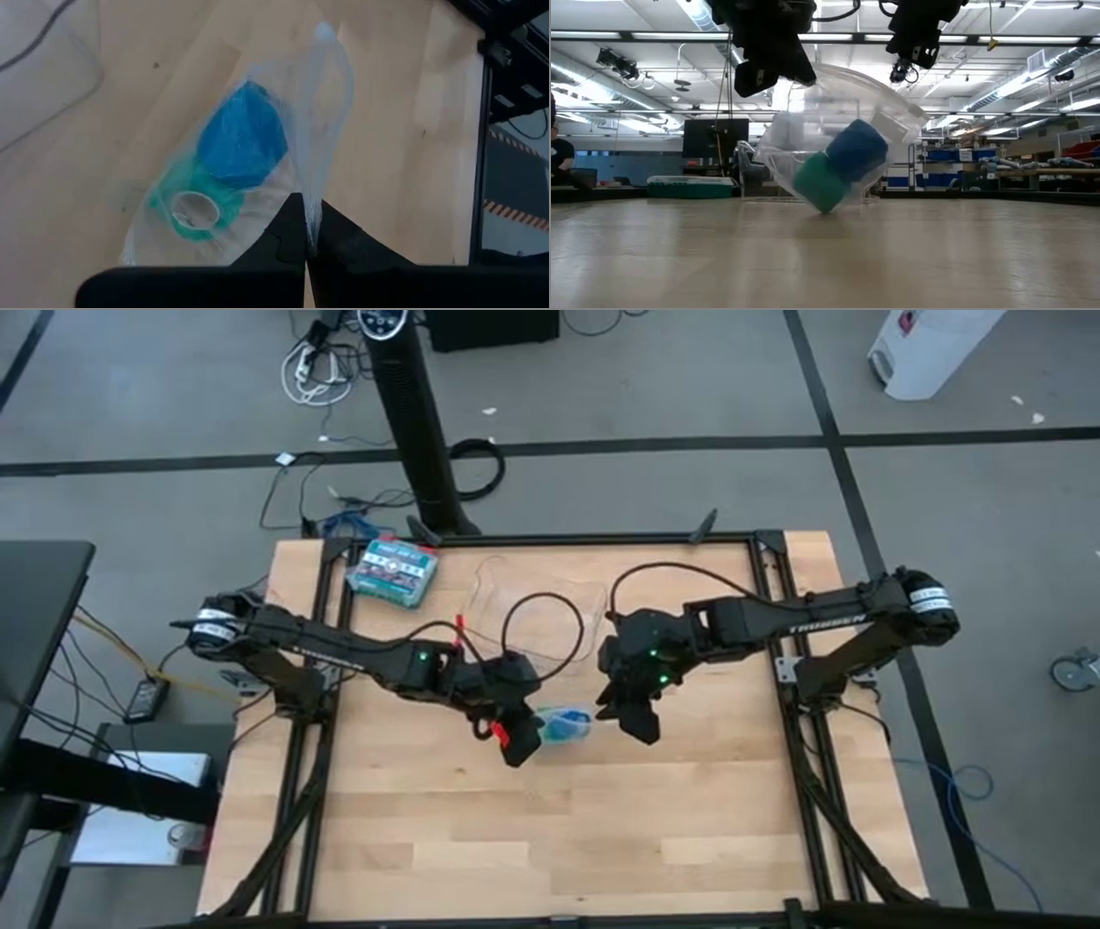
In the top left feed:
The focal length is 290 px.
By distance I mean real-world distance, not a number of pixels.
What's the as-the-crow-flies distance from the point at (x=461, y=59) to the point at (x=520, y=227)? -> 1681 millimeters
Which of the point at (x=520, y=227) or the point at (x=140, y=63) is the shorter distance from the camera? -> the point at (x=140, y=63)
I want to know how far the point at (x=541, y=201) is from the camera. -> 1689 millimeters
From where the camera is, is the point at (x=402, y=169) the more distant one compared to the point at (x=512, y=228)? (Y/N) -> N
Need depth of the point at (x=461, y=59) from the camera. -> 430 millimeters
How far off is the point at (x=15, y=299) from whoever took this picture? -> 173 millimeters
